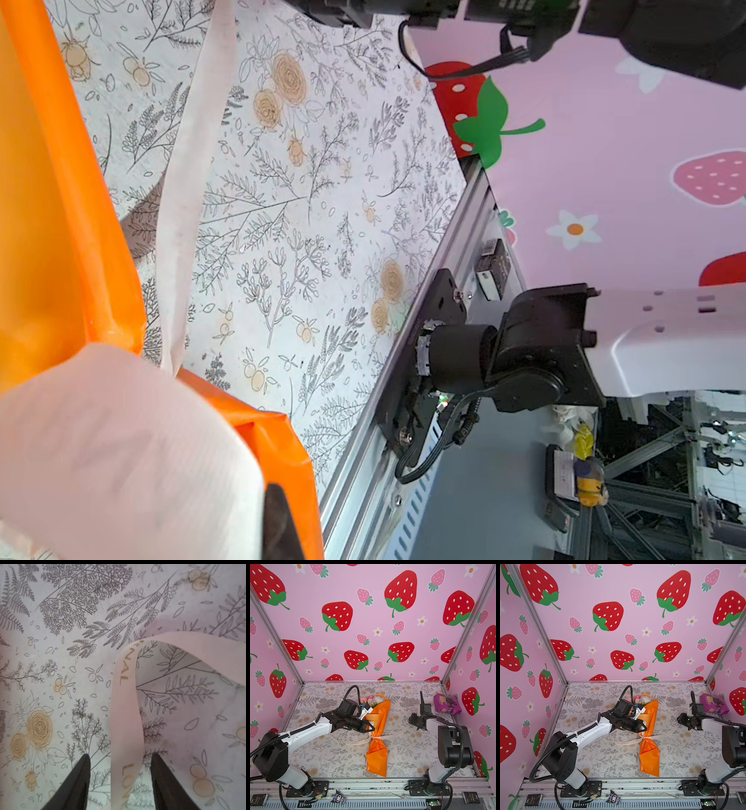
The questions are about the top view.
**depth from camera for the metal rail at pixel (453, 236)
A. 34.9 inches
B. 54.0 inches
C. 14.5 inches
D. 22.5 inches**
D

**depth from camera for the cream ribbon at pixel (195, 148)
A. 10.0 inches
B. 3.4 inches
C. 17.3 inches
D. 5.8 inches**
A

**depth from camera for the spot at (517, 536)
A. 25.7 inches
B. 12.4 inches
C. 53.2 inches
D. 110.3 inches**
A

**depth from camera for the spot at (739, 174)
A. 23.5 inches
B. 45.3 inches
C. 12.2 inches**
A

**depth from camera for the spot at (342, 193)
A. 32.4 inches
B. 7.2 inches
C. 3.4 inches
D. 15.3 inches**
D

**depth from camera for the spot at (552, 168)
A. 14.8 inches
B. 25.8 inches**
B

